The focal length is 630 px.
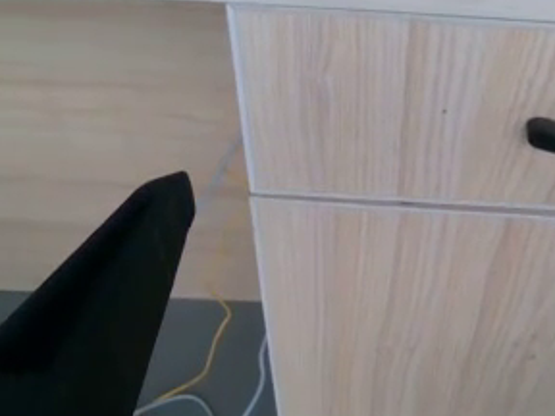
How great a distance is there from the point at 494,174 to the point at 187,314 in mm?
1014

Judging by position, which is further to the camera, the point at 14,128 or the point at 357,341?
the point at 14,128

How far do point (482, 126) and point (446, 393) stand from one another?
30.7 cm

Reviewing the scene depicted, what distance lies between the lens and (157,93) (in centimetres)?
100.1

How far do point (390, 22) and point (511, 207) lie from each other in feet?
0.487

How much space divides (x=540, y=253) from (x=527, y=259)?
0.011 m

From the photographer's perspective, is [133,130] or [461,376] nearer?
[461,376]

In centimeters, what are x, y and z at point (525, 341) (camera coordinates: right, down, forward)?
(19.7, 10.8, 49.4)

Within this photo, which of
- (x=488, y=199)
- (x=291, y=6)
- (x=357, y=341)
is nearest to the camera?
(x=291, y=6)

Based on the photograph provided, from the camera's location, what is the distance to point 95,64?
98.5 cm

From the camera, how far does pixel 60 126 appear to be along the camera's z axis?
1081 mm

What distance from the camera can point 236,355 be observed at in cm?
124.9

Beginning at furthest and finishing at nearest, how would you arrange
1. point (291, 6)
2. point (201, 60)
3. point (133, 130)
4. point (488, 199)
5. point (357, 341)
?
point (133, 130)
point (201, 60)
point (357, 341)
point (488, 199)
point (291, 6)

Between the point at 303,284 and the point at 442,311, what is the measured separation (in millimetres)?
106

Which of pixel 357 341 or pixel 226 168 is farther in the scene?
pixel 226 168

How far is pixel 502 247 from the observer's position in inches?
16.54

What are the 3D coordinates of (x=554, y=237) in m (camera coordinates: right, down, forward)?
(0.182, 0.020, 0.407)

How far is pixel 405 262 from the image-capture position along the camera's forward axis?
44.4cm

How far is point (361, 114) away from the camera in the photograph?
0.359 meters

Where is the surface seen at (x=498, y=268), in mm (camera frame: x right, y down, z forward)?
(154, 43, 436)

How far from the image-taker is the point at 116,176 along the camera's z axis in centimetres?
113.9

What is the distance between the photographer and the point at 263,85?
0.355 meters

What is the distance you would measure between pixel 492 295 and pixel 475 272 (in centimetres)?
2.9
